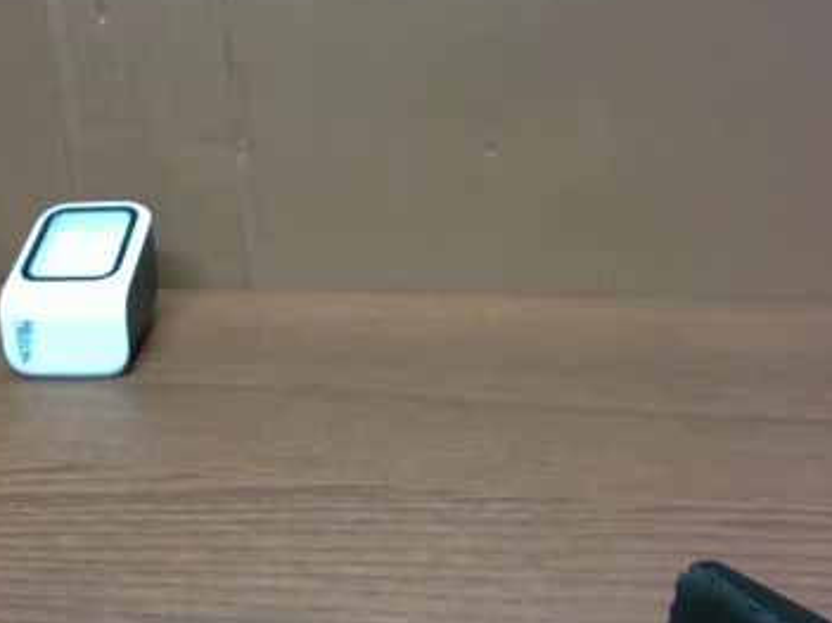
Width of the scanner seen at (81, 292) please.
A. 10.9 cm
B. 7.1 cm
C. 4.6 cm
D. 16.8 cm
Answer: A
